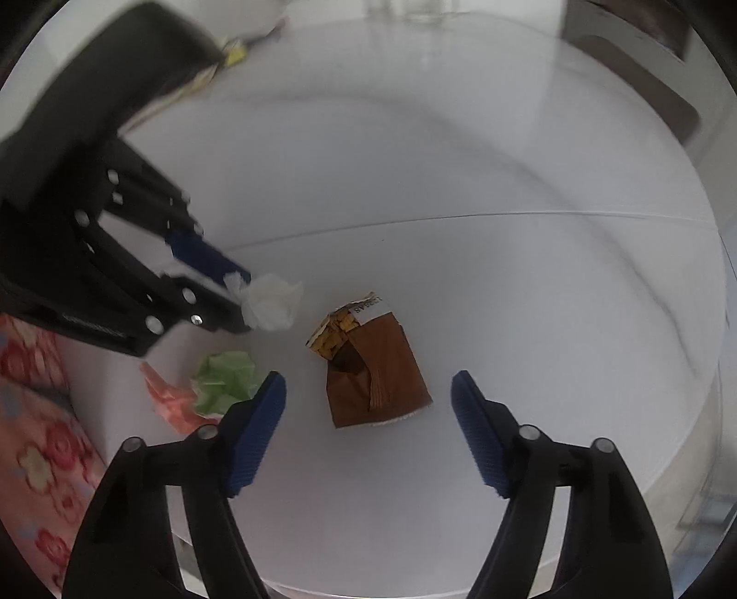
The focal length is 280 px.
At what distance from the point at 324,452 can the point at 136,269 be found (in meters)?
0.129

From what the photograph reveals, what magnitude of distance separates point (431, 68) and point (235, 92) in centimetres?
28.2

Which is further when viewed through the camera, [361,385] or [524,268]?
[524,268]

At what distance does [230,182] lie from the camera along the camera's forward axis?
219 mm

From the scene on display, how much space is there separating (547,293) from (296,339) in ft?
0.513

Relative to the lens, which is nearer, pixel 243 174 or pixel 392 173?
pixel 392 173

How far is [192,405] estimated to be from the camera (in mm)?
131

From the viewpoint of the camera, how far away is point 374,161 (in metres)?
0.203

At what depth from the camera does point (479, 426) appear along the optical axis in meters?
0.084

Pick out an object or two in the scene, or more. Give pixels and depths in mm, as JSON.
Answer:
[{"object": "brown snack wrapper", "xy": [372, 368], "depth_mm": 135}]

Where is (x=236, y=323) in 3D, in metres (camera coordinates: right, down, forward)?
(-0.066, 0.010, 0.133)

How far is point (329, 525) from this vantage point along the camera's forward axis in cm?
12.2

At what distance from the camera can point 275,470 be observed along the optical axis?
136mm

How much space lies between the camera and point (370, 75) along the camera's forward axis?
10.31 inches

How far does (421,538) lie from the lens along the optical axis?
114 millimetres

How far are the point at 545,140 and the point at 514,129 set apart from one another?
32 mm

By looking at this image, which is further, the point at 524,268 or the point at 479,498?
the point at 524,268

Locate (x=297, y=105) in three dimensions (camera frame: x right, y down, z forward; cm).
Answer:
(-7.8, -22.0, 25.2)
